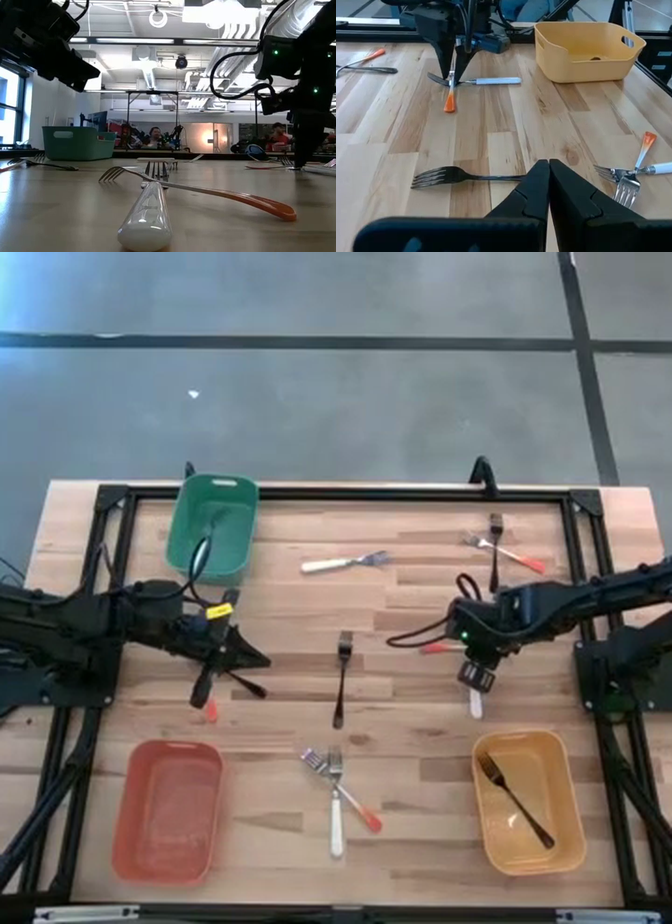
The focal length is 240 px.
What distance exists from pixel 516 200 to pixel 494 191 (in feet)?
0.70

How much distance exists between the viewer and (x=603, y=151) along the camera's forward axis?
321 mm

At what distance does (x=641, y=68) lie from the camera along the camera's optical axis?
1.757 feet

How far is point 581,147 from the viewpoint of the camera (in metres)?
0.33

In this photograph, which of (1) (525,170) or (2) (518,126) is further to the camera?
(2) (518,126)

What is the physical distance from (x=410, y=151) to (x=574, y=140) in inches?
8.79

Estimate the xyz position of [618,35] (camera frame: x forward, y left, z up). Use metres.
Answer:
(0.511, -0.256, 0.202)

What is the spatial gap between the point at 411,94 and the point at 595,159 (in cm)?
31.9

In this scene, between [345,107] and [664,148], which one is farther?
[345,107]

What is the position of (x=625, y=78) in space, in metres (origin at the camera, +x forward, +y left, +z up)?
(0.491, -0.261, 0.102)

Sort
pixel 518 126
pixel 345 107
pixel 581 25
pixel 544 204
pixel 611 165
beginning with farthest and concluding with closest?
pixel 581 25 → pixel 345 107 → pixel 518 126 → pixel 611 165 → pixel 544 204

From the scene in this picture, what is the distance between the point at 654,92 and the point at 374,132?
1.623ft

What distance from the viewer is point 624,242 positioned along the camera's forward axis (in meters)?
0.04

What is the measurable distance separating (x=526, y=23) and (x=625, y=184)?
575mm

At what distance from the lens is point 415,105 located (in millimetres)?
400

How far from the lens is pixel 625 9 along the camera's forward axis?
22.65 inches

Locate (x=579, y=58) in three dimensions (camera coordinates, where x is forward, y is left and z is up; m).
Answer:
(0.554, -0.180, 0.160)

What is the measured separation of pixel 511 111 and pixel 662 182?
0.775 ft

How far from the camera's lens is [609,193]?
26.7cm

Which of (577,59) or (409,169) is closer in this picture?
(409,169)

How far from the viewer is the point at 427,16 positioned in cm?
33.7

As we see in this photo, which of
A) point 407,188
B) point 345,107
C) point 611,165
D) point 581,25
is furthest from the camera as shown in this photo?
point 581,25

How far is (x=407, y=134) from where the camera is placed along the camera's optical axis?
1.137 ft
